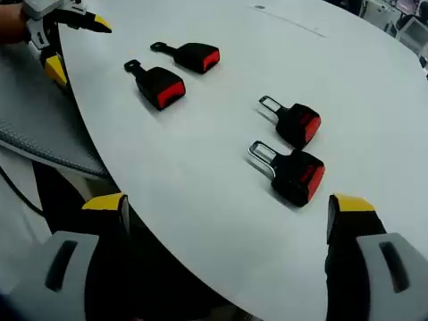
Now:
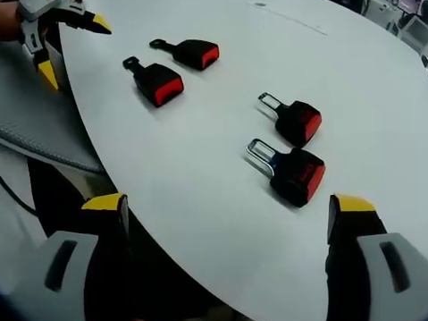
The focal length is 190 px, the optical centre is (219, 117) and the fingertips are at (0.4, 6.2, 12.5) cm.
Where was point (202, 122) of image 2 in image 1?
[204, 126]
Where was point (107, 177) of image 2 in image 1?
[111, 180]
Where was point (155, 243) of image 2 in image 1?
[158, 242]
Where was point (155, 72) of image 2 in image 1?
[157, 76]
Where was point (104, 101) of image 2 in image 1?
[108, 103]
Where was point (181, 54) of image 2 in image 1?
[183, 57]
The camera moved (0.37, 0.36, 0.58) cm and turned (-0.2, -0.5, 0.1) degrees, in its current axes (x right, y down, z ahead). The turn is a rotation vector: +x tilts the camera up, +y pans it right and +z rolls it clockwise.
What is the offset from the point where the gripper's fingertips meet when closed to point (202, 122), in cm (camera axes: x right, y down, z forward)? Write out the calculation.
Match in image 1: (204, 126)
Lens distortion: small
With the camera's turn undone = (204, 126) rotated by (0.2, 0.5, -0.1) degrees = (206, 125)
Parallax in x = 206 - 202 = 4 px, too small to triangulate
Depth by eye ≈ 24.7 cm
Right of the camera = (x - centre x) × depth / focal length = (202 - 219) × 24.7 / 190 = -2.2 cm
Down from the camera = (y - centre y) × depth / focal length = (122 - 117) × 24.7 / 190 = 0.7 cm
From the fingertips = (right, down, depth) - fingertips = (-2.2, 0.7, 24.7) - (0.4, 6.2, 12.5) = (-2.6, -5.5, 12.2) cm
Between the fingers? no
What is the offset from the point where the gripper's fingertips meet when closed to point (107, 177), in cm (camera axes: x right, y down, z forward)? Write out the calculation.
Match in image 1: (111, 180)
Lens distortion: too large to triangulate
Depth by eye ≈ 18.6 cm
Right of the camera ≈ -13.0 cm
Down from the camera ≈ 7.0 cm
From the fingertips = (right, down, depth) - fingertips = (-13.0, 7.0, 18.6) - (0.4, 6.2, 12.5) = (-13.4, 0.8, 6.1) cm
Between the fingers? no
